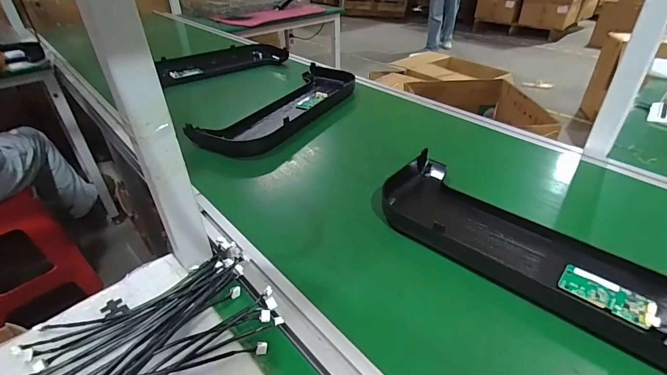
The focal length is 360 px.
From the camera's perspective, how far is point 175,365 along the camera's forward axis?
0.374m

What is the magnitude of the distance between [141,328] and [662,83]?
4.568 feet

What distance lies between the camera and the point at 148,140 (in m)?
0.386

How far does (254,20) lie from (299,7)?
1.211 feet

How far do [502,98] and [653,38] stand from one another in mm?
1317

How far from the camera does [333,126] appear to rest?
880 millimetres

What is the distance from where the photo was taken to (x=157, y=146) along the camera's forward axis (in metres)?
0.396

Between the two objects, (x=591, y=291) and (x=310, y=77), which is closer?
(x=591, y=291)

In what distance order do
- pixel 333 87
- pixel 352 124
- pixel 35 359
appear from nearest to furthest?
1. pixel 35 359
2. pixel 352 124
3. pixel 333 87

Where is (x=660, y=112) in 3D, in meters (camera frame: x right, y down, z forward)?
(0.775, -0.178, 0.848)

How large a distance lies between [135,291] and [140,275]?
2.4cm

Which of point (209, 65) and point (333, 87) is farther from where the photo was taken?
point (209, 65)

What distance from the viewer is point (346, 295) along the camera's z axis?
0.464 meters

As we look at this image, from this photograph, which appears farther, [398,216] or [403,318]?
[398,216]

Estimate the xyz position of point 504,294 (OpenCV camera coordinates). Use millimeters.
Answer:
(209, 131, 438)

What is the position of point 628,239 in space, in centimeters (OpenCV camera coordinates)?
(46.9, 8.2, 56.8)

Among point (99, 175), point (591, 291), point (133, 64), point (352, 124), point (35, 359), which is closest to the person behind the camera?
point (133, 64)

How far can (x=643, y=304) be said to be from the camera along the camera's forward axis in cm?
42.1

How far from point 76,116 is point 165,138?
1470 millimetres

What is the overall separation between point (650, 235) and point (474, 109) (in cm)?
146.0

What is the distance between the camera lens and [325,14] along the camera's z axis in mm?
2217

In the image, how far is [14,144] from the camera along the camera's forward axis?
129.8cm

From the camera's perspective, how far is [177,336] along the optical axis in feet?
1.321
